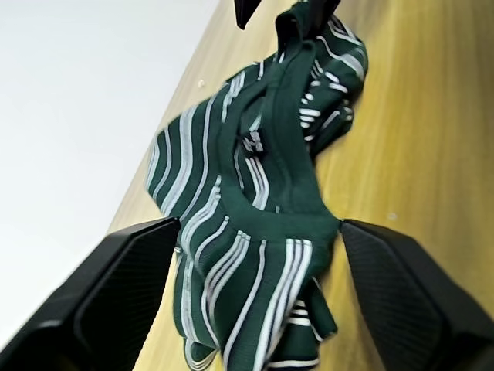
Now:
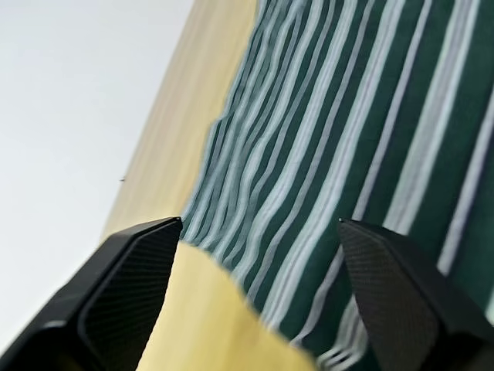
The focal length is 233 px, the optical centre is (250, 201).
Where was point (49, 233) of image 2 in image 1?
[13, 309]
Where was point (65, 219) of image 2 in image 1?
[29, 295]
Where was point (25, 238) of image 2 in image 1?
out of view
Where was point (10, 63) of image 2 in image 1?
out of view
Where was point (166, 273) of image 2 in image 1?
on the gripper
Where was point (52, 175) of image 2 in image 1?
[22, 253]
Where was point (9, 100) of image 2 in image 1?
out of view
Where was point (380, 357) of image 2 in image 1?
on the gripper
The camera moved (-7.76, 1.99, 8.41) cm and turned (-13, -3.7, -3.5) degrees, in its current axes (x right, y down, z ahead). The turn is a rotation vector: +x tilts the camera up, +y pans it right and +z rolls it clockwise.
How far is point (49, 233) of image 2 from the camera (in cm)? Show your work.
Match in image 1: (13, 309)
Lens distortion: small
Without the rotation = (13, 309) rotated by (13, 3.7, 3.5) degrees = (52, 234)
Shift in x = 52 - 49 = 3 px, too small to triangulate
Estimated depth ≈ 61.8 cm
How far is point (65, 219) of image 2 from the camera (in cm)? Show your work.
Match in image 1: (29, 295)
Lens distortion: small
Without the rotation = (29, 295) rotated by (13, 3.7, 3.5) degrees = (63, 223)
Shift in y = 223 - 219 = 4 px, too small to triangulate
Estimated depth ≈ 63.1 cm
